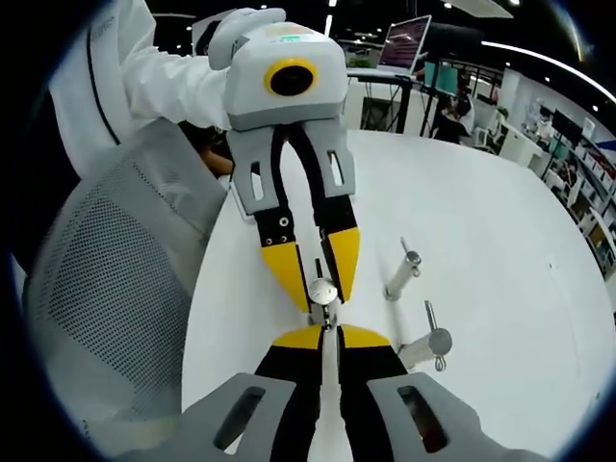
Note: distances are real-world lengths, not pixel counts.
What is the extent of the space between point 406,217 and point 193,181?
1.018 ft

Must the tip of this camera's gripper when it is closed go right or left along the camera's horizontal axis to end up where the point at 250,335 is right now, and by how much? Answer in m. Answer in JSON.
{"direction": "left", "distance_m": 0.067}

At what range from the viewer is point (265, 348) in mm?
155

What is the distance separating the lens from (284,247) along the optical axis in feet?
0.38

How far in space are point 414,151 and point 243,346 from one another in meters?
0.50

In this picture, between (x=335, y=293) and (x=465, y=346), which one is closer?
(x=335, y=293)

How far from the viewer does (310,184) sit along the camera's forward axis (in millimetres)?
138

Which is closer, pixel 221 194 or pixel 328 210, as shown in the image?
pixel 328 210

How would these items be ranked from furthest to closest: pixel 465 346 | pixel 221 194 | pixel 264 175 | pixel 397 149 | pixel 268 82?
pixel 397 149, pixel 221 194, pixel 465 346, pixel 264 175, pixel 268 82

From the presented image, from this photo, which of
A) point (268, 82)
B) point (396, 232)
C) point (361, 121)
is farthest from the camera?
point (361, 121)

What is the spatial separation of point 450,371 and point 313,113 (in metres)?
0.24

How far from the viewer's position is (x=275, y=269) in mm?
116

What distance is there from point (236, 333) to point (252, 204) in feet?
0.40

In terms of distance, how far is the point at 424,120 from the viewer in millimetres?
1482

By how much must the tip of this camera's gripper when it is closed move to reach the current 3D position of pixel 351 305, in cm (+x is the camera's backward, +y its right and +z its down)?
(-6.0, 2.6, 0.4)

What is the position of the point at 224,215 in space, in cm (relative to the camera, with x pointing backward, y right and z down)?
(-26.6, -13.5, -2.9)

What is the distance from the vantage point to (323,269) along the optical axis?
213 mm

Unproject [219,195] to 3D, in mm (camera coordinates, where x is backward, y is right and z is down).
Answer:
(-291, -158, -63)

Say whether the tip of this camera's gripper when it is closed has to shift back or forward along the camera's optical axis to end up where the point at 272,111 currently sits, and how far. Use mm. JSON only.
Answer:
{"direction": "back", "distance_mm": 21}

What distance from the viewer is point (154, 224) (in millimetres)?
186

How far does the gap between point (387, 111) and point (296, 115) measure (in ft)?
6.87

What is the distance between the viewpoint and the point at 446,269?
21.1 cm

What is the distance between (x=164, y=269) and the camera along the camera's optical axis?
0.617 ft

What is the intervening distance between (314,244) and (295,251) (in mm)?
117

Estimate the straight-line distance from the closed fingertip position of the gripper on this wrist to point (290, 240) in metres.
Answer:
0.06

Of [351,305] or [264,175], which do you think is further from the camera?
[351,305]

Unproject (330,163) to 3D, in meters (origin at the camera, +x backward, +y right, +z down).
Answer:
(-0.129, 0.007, -0.048)
